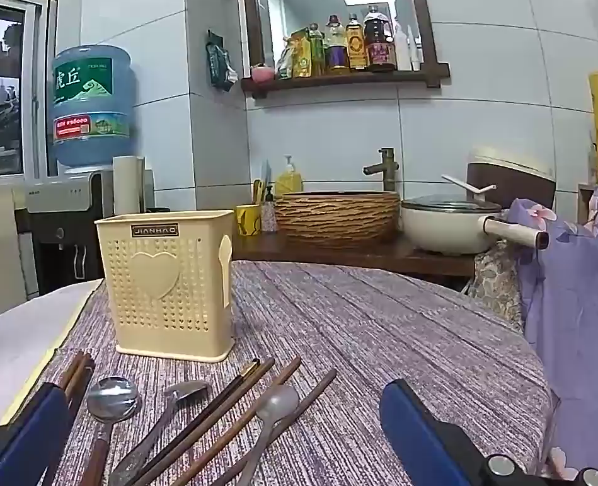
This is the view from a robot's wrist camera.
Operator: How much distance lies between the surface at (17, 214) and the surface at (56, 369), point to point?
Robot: ~36.7 inches
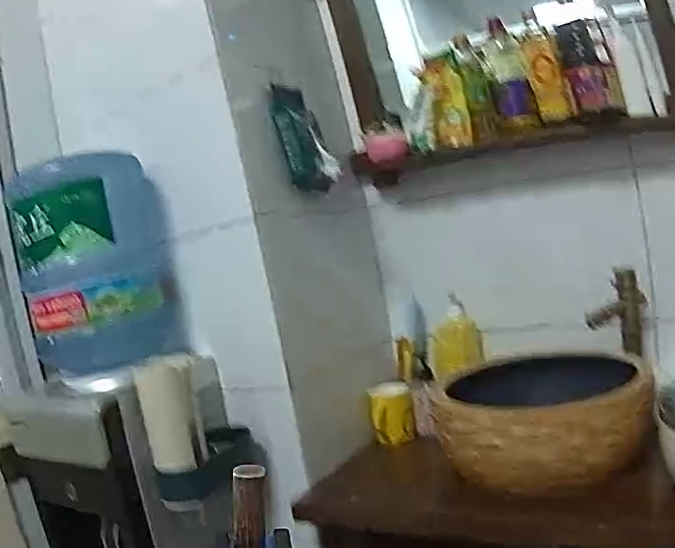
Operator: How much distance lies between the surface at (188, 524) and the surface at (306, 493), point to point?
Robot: ~8.4 inches
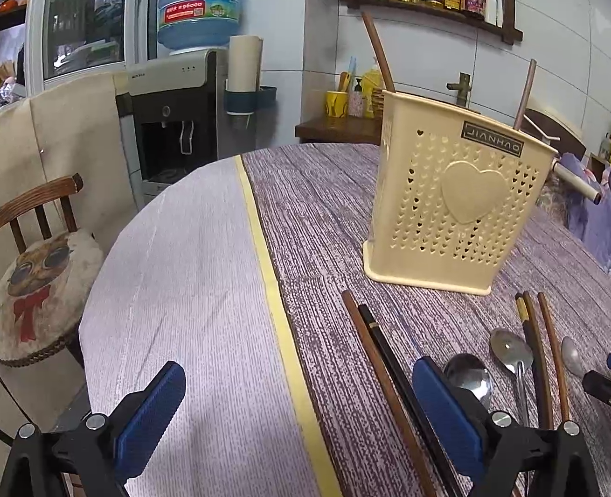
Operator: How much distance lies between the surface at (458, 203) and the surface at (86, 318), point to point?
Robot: ~12.3 inches
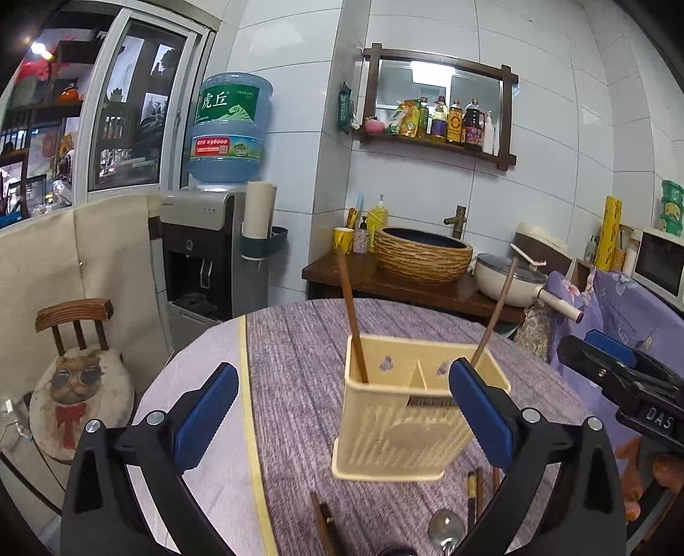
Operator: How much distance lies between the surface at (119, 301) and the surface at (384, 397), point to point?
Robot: ~35.2 inches
